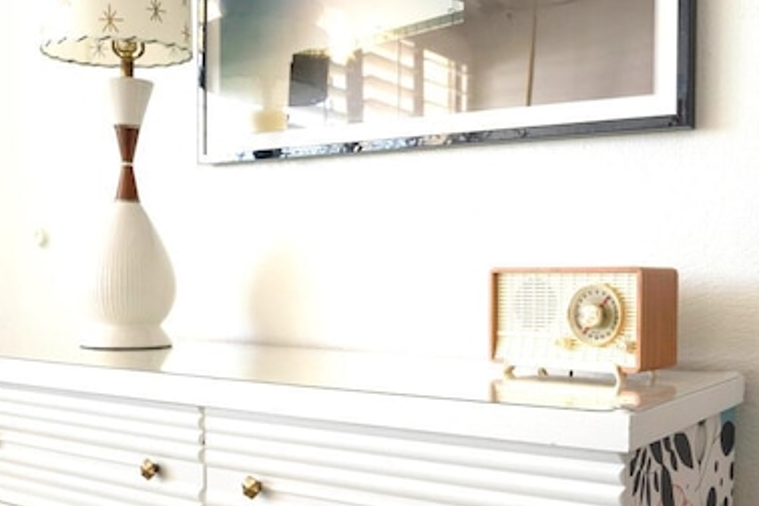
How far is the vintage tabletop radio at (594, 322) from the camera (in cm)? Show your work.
Opposite edges: (488, 322), (677, 322)
Actual span ≈ 26.0 cm
Apparent span = 677 - 488 = 189 px
Focal length ≈ 900 px
Distance from the camera = focal length × actual span / apparent span = 900 × 26.0 / 189 = 123.8 cm
